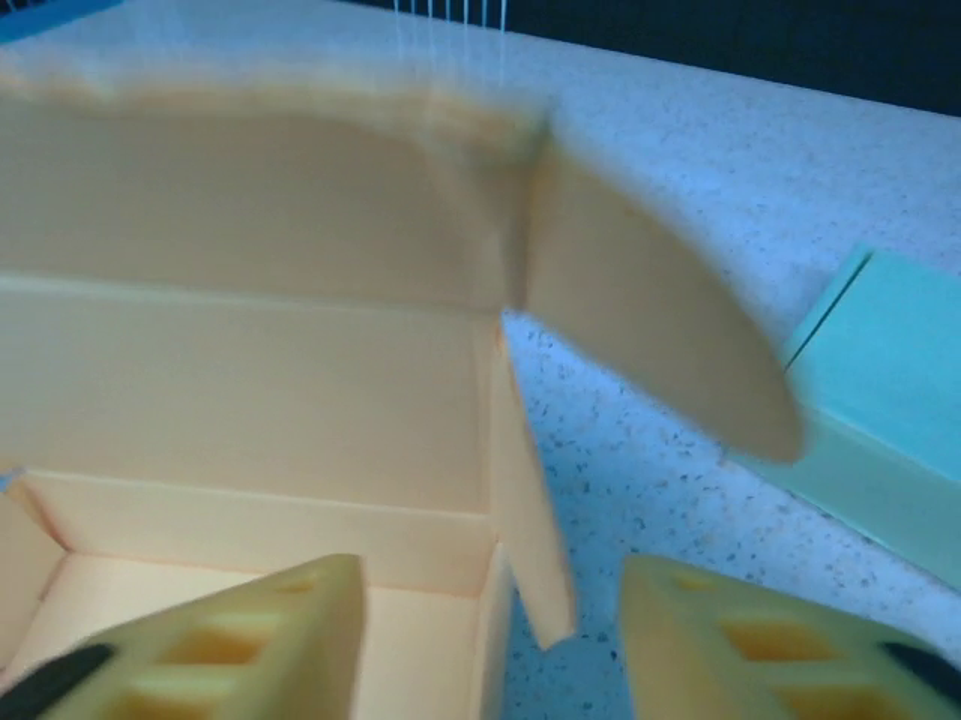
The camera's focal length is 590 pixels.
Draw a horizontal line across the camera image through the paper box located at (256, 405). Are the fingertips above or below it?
below
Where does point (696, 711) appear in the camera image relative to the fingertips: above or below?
below
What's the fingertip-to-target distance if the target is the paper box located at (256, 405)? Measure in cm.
6.6
